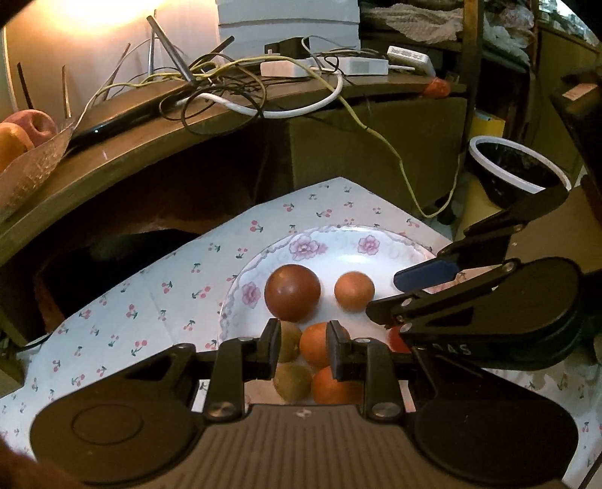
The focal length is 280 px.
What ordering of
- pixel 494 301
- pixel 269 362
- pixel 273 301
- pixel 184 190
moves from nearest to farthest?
1. pixel 494 301
2. pixel 269 362
3. pixel 273 301
4. pixel 184 190

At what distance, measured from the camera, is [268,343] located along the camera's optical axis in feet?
0.382

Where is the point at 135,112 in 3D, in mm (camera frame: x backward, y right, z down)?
(-254, -199, -176)

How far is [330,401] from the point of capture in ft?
0.458

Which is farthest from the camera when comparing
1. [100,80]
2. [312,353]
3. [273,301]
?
[100,80]

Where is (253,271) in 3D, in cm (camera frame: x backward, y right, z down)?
(-21.8, -3.9, 0.8)

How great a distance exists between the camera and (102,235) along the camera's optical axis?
25.7 centimetres

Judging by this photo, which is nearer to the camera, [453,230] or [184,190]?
[184,190]

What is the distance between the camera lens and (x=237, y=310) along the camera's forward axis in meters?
0.198

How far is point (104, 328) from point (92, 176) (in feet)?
0.473

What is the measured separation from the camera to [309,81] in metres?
0.366

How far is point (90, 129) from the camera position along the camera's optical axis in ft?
0.768

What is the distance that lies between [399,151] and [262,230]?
261mm

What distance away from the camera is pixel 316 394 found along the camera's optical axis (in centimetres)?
14.9

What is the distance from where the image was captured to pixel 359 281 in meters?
0.202

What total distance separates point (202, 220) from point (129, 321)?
152 millimetres

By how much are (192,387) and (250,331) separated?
0.382 feet

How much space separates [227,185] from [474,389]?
38.9 centimetres

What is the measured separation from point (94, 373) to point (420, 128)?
0.548 m

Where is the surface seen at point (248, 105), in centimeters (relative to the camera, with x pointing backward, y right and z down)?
(-23.9, -5.3, -15.2)

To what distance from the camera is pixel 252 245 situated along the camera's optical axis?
27.8 centimetres

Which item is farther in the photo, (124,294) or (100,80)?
(100,80)

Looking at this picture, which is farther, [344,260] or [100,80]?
[100,80]
